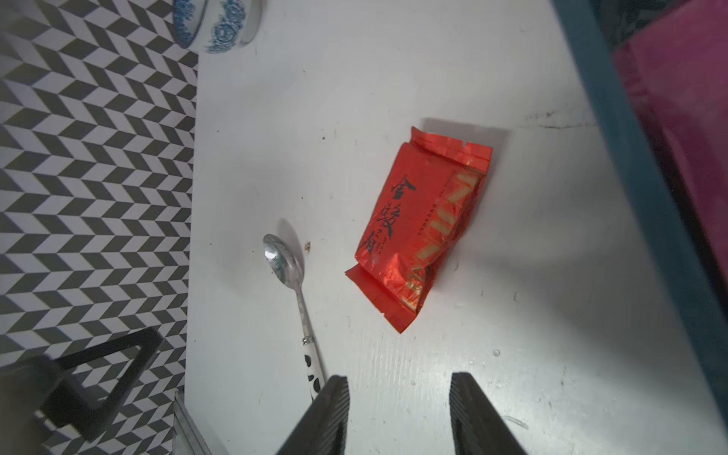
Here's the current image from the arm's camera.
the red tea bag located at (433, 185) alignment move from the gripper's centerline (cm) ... right by 2.6 / up by 5.0
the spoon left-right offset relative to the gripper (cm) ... left by 8.9
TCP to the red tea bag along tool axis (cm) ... 6.1
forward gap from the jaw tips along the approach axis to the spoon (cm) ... 14.2
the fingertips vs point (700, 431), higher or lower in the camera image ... higher
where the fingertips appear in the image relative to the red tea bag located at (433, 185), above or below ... below
